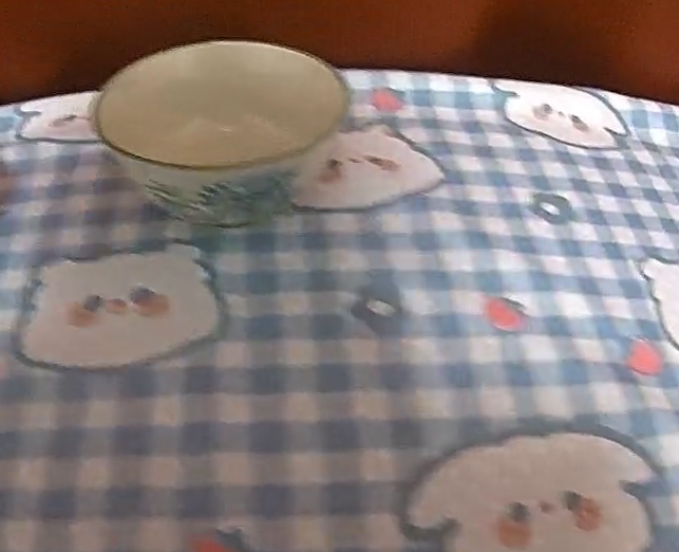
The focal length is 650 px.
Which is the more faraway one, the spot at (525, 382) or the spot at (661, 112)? the spot at (661, 112)
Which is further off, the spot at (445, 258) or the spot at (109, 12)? the spot at (109, 12)
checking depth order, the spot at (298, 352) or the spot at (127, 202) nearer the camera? the spot at (298, 352)
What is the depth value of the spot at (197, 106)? about 355 millimeters
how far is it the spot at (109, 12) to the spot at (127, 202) about 152 millimeters
